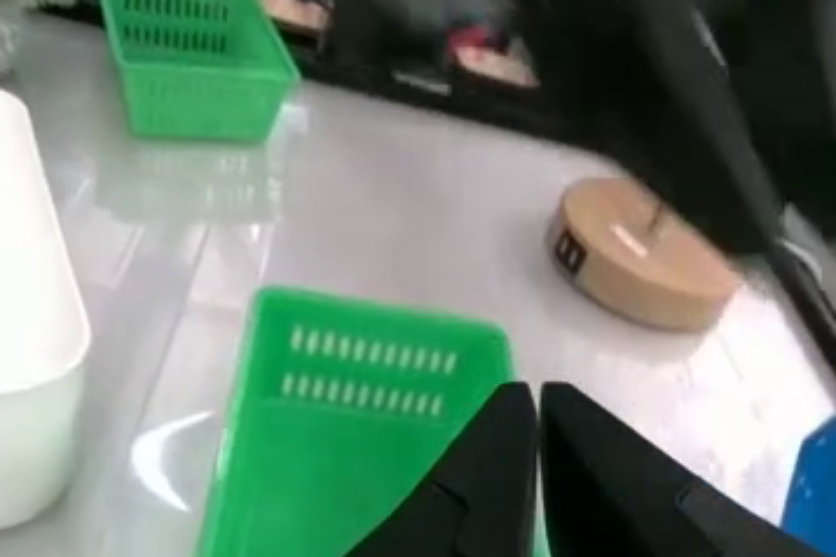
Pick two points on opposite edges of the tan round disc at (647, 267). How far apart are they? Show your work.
Physical size ≈ 13.3 cm
Opposite edges: (562, 197), (713, 322)
Size in the image = √((713 − 562)² + (322 − 197)²) = 196 px
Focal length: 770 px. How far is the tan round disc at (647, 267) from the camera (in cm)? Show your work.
Distance = focal length × physical size / size in the image = 770 × 13.3 / 196 = 52.2 cm
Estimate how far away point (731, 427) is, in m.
0.447
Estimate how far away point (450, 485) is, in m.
0.075
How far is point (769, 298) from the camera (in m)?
0.582
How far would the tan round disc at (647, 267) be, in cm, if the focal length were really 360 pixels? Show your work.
Distance = focal length × physical size / size in the image = 360 × 13.3 / 196 = 24.4 cm
